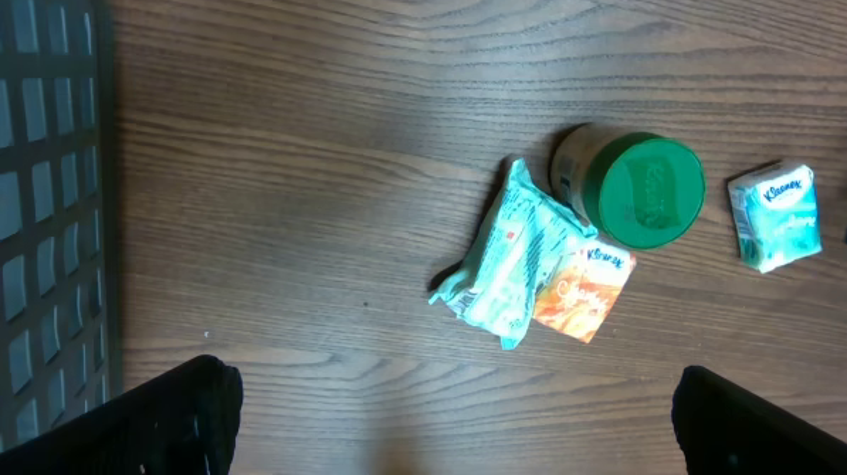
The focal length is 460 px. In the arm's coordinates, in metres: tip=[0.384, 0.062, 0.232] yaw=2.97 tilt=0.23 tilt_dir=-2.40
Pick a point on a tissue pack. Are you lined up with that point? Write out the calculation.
Tissue pack: pixel (773, 193)
Where the gripper would land: (405, 177)
Error right in the image: about 0.263 m
Error up in the image: about -0.009 m
Image right, in the arm's axes = (cos(yaw), sin(yaw)) = (cos(2.97), sin(2.97)) = (-0.985, 0.171)
Image up, in the arm's axes = (-sin(yaw), cos(yaw)) = (-0.171, -0.985)
Move = error right * image right + error up * image up = 0.263 * (-0.985, 0.171) + (-0.009) * (-0.171, -0.985) = (-0.258, 0.054) m
New position = tip + move = (0.384, 0.062) + (-0.258, 0.054) = (0.126, 0.116) m
Distance to move = sqrt((-0.258)^2 + 0.054^2) = 0.264 m
Lined up (within 0.02 m)? 0.264 >= 0.02, so no
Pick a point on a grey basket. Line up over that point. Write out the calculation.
Grey basket: pixel (61, 375)
Where the gripper would land: (405, 177)
Error right in the image: about -0.180 m
Error up in the image: about -0.083 m
Image right, in the arm's axes = (cos(yaw), sin(yaw)) = (cos(2.97), sin(2.97)) = (-0.985, 0.171)
Image up, in the arm's axes = (-sin(yaw), cos(yaw)) = (-0.171, -0.985)
Move = error right * image right + error up * image up = -0.180 * (-0.985, 0.171) + (-0.083) * (-0.171, -0.985) = (0.191, 0.051) m
New position = tip + move = (0.384, 0.062) + (0.191, 0.051) = (0.575, 0.113) m
Distance to move = sqrt(0.191^2 + 0.051^2) = 0.198 m
Lined up before moving (within 0.02 m)? 0.198 >= 0.02, so no
